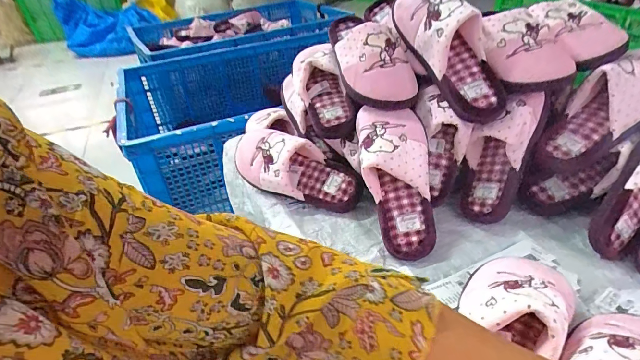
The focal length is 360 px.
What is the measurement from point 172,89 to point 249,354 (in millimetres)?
1277

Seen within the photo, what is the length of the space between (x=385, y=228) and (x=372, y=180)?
70 millimetres

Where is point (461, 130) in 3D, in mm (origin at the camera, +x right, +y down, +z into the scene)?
(205, -72, 526)

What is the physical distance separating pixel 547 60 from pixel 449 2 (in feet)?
0.511

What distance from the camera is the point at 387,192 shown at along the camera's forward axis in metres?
0.529

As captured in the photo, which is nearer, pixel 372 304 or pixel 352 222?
pixel 372 304

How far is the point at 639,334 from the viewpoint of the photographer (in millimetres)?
327

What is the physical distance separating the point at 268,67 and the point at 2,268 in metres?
1.371

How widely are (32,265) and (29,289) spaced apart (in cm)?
1.9

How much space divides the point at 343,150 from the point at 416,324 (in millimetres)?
395

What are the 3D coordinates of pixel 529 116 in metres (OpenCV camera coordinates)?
(0.298, -0.090, 0.517)

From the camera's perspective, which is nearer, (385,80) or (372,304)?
(372,304)

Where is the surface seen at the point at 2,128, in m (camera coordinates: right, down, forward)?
(-0.134, -0.022, 0.154)

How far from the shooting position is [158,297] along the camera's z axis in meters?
0.201

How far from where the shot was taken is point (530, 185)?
22.28 inches

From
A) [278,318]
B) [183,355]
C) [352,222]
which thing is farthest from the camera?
[352,222]

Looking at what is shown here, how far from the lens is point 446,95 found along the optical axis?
21.07 inches

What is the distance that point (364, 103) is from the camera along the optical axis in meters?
0.570

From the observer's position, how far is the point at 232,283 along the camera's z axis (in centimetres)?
22.6

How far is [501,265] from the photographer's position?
42.0cm

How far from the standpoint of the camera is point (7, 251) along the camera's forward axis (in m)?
0.146

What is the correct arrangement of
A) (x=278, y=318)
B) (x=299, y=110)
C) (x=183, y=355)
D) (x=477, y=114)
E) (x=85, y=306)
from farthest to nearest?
(x=299, y=110)
(x=477, y=114)
(x=183, y=355)
(x=278, y=318)
(x=85, y=306)

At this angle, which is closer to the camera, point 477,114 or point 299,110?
point 477,114
